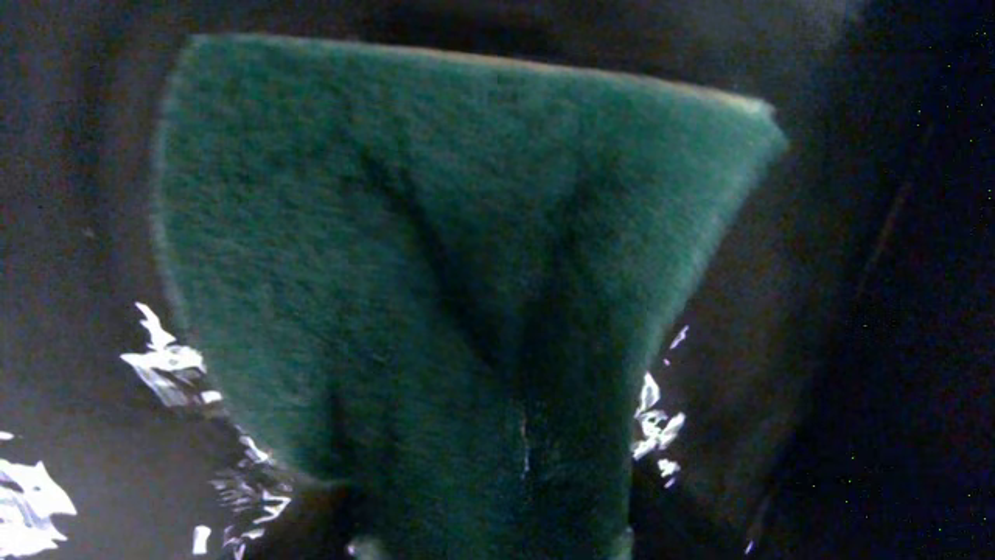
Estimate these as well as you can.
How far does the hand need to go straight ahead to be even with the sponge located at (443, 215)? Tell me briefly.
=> 0.014 m more.
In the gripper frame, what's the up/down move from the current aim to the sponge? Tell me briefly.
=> Approximately 0.044 m up.
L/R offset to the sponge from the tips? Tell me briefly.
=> Best guess: 0.009 m left.
